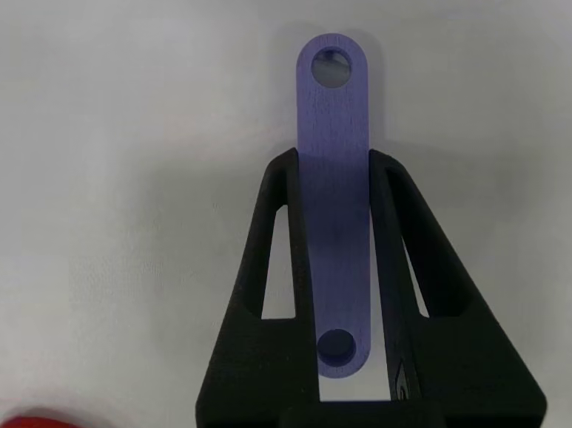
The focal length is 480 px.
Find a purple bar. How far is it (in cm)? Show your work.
Pixel: (330, 106)
Endpoints: (331, 34), (337, 377)
Span in the image = √((337 - 331)² + (377 - 34)²) = 343 px
Actual span ≈ 8.3 cm
Distance = focal length × actual span / span in the image = 480 × 8.3 / 343 = 11.6 cm
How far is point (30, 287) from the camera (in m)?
0.129
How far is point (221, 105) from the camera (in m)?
0.123
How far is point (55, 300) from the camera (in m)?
0.129
